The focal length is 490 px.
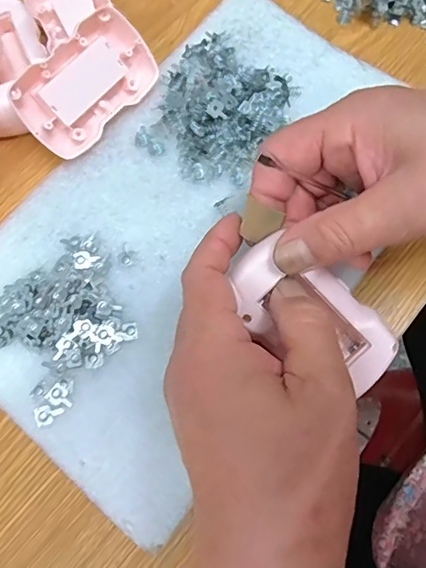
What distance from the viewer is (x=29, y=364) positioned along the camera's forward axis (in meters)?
0.271

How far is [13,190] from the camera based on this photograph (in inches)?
12.41

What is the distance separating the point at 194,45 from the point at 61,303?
0.190 m

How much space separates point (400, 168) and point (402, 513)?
24.3cm

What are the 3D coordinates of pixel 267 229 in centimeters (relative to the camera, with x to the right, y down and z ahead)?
(2.6, -2.7, 23.5)

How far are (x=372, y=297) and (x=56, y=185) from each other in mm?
201

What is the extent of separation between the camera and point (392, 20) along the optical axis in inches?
13.26

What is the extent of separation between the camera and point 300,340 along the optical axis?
0.640ft

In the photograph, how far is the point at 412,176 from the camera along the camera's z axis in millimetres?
188

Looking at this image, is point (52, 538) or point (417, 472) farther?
point (417, 472)

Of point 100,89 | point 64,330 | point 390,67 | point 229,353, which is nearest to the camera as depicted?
point 229,353

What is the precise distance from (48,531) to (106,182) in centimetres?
19.5

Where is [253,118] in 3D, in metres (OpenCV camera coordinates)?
(0.025, -0.101, 0.294)

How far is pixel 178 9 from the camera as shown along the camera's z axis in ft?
1.141

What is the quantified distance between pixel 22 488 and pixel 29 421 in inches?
1.38

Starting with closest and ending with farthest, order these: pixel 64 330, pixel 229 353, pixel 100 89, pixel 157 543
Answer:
pixel 229 353, pixel 157 543, pixel 64 330, pixel 100 89

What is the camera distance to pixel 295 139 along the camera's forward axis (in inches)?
8.41

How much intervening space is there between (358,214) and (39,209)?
0.639 feet

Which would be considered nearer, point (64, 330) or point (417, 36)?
point (64, 330)

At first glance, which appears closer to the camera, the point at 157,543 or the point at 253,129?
the point at 157,543

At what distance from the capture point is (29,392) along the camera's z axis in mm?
267

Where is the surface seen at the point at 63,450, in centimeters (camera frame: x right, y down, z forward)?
(-7.7, 8.6, 26.0)

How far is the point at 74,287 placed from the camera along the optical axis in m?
0.277
